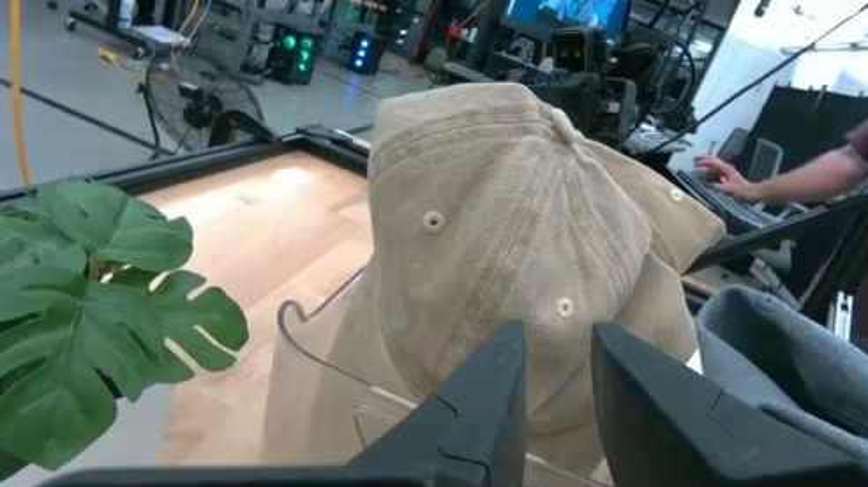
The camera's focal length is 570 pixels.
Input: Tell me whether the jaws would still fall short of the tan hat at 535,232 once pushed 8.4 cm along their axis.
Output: yes
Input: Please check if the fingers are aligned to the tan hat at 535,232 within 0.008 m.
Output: no
